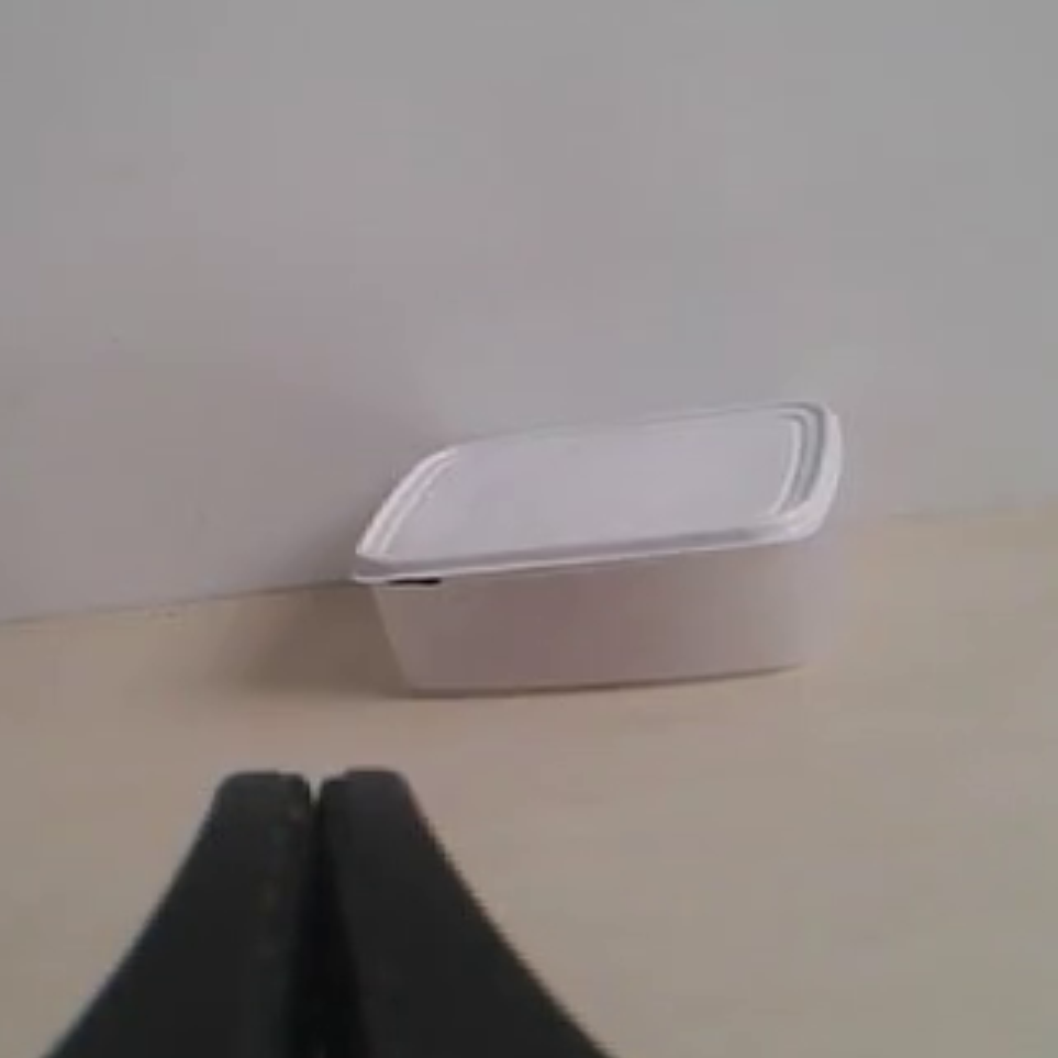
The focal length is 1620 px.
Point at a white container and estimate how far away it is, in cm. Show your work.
Location: (608, 552)
Opposite edges: (365, 583), (830, 531)
Size in pixels = sqrt((830 - 365)**2 + (583 - 531)**2) = 468 px
Real size ~ 17.7 cm
Distance = focal length * real size / size in pixels = 1620 * 17.7 / 468 = 61.3 cm
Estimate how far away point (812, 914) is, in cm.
46.4
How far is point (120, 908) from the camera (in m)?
0.566
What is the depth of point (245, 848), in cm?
10.1
